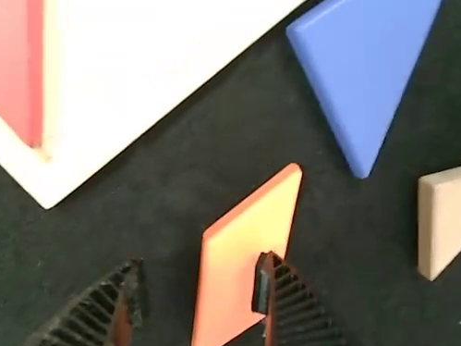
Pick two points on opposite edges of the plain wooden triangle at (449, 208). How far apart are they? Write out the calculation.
Physical size ≈ 3.0 cm
Endpoints: (449, 169), (449, 263)
Size in the image = 263 - 169 = 94 px
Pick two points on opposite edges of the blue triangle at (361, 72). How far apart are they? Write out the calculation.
Physical size ≈ 3.3 cm
Endpoints: (291, 43), (403, 90)
Size in the image = sqrt((403 - 291)^2 + (90 - 43)^2) = 121 px
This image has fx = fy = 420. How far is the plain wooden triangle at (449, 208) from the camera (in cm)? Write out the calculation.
Distance from the camera = focal length * physical size / size in the image = 420 * 3.0 / 94 = 13.4 cm
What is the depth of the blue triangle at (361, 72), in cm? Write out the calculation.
Distance from the camera = focal length * physical size / size in the image = 420 * 3.3 / 121 = 11.5 cm
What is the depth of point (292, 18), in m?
0.11
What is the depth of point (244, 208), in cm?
13.1
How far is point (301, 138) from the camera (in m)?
0.13
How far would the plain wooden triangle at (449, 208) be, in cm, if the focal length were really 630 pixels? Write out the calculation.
Distance from the camera = focal length * physical size / size in the image = 630 * 3.0 / 94 = 20.1 cm
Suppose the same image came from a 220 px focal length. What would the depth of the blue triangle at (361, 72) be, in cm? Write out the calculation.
Distance from the camera = focal length * physical size / size in the image = 220 * 3.3 / 121 = 6.0 cm
